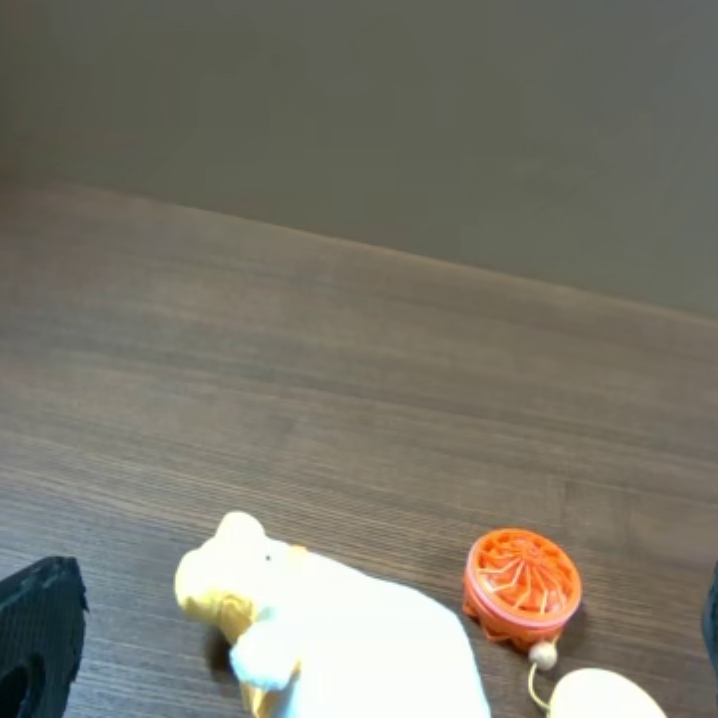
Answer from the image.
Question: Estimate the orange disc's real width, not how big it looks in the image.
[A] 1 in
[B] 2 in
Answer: B

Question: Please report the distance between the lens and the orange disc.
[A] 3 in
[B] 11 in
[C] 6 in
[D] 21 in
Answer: B

